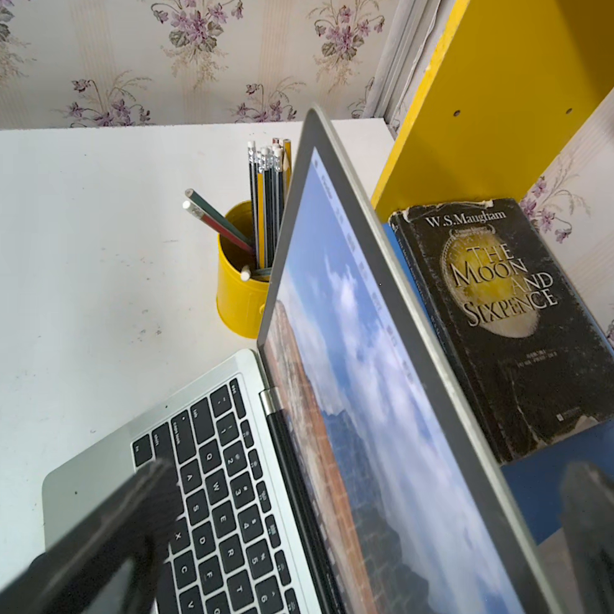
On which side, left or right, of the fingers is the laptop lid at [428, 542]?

Right

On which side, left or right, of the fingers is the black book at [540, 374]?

Right

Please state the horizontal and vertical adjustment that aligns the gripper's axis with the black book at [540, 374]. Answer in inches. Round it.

Right: 6 in, down: 6 in

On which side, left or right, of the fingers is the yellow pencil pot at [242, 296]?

Left

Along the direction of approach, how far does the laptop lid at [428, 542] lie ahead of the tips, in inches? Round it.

1 in

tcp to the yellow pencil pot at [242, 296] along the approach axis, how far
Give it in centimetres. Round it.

27 cm

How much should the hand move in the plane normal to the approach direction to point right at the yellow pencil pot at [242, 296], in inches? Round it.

Left: 5 in, down: 5 in

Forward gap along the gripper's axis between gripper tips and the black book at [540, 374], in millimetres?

204 mm

